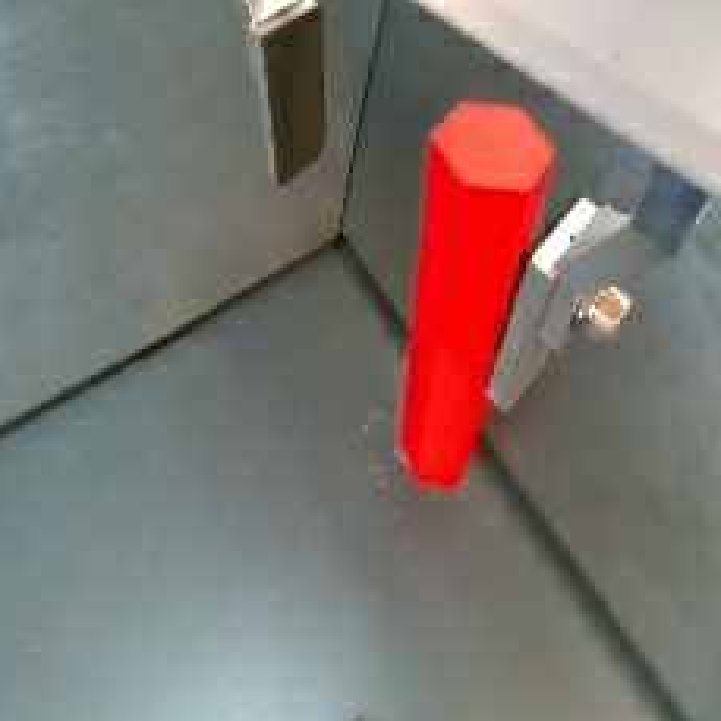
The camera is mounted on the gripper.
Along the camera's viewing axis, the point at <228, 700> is 8.7 in out.
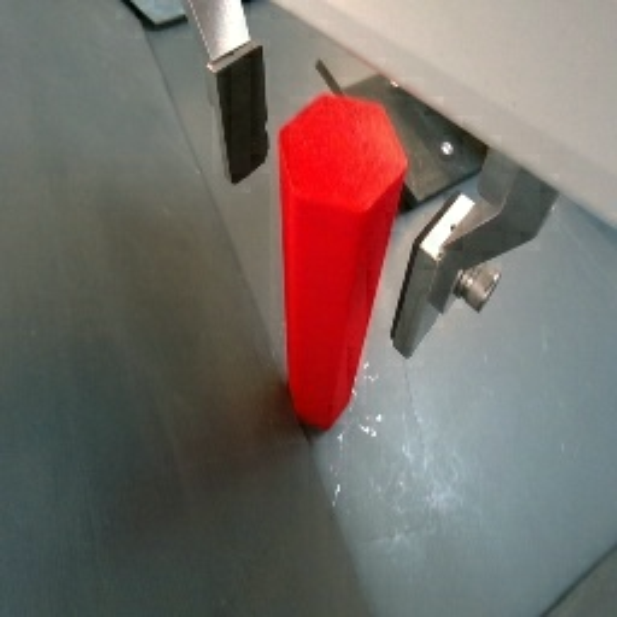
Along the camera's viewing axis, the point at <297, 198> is 4.3 in out.
